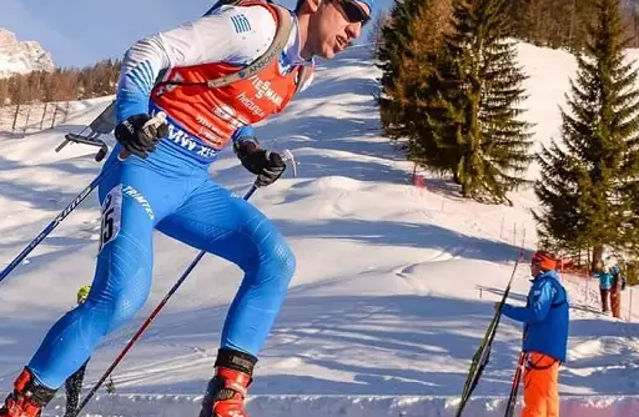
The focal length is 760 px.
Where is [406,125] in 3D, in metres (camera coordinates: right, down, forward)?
(3.97, -3.81, 34.75)

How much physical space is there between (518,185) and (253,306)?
2931cm

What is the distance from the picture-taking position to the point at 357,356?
12.9 metres

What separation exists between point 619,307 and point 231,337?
19039 millimetres

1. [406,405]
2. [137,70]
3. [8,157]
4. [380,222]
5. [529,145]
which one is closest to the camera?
[137,70]

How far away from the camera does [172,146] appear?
3154 mm

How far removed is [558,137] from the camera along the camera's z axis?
40.6 metres

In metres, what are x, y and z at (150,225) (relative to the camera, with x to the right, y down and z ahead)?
(-0.68, 0.07, 3.05)

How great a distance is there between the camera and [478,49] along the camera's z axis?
31.6m

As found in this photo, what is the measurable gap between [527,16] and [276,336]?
60929mm

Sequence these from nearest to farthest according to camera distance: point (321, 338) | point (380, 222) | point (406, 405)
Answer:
point (406, 405), point (321, 338), point (380, 222)

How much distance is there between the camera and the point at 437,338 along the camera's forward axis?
46.2 feet

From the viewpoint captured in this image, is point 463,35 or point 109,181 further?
point 463,35

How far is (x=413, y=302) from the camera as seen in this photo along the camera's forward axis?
54.6 feet

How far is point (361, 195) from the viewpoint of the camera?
90.6ft

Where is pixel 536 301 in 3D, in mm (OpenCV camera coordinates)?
(1924, 825, 6776)

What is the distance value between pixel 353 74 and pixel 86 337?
57.2 m

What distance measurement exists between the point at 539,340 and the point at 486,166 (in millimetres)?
24503

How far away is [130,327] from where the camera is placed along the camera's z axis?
16866mm

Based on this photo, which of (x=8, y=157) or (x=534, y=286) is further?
(x=8, y=157)

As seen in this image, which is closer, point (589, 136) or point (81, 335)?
point (81, 335)

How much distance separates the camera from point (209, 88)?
316 centimetres

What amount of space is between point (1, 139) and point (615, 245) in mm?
66121
